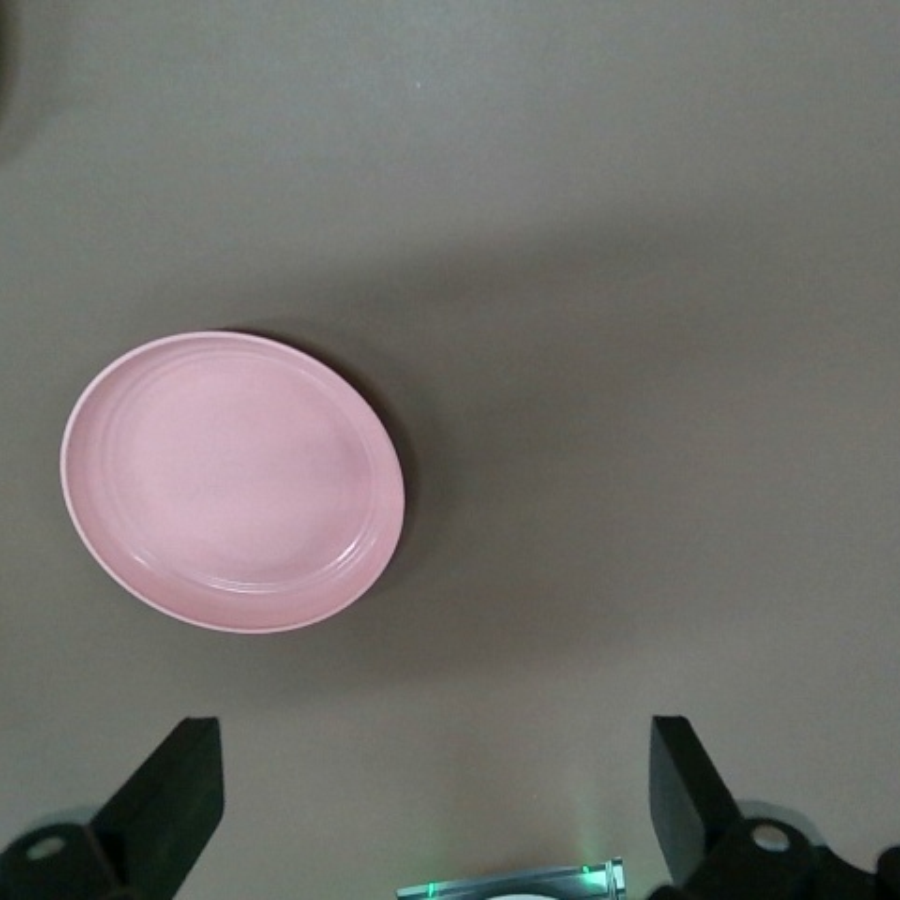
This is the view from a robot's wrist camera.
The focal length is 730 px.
How far is the fingertip position from the pink plate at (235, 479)?
[A] 1.10 meters
[B] 0.17 meters
[C] 0.32 meters
[D] 0.60 meters
Answer: [C]
